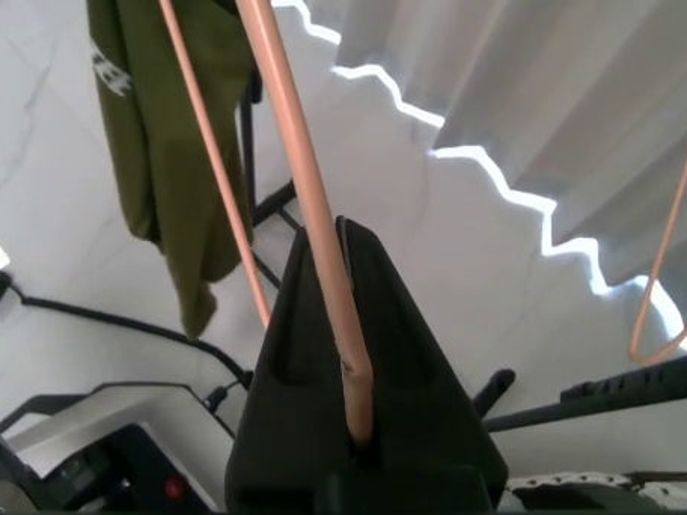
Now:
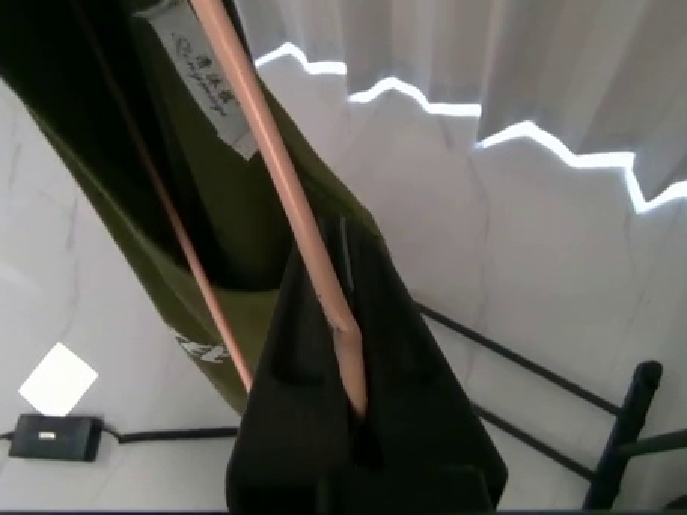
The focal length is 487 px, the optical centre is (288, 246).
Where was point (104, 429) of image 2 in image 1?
[11, 287]
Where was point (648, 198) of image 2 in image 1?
[554, 243]
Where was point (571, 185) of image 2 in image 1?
[497, 213]
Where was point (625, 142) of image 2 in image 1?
[552, 190]
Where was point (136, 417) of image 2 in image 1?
[45, 285]
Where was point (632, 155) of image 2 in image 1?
[554, 204]
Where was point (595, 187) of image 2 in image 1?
[516, 221]
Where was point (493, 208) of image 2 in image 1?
[427, 209]
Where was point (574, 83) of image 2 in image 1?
[529, 123]
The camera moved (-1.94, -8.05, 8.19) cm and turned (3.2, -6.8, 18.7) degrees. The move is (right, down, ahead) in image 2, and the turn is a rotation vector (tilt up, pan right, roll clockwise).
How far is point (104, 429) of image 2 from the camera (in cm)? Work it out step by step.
Same point in image 1: (11, 287)
Lens distortion: small
With the camera's turn undone = (11, 287) rotated by (-3.2, 6.8, -18.7) degrees = (110, 385)
Disparity in y = 385 - 429 = -44 px
Pixels from centre = 385 - 246 = 139 px
Depth = (focal length × move down - pixels from centre × move ahead) / disparity = (487 × (-8.05) - 139 × 8.19) / (-44) = (-3920.35 - 1138.41) / (-44) = -5058.76 / (-44) = 115.0 cm
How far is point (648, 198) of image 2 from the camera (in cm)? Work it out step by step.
Same point in image 1: (554, 243)
Lens distortion: too large to triangulate
Estimated depth ≈ 115.5 cm
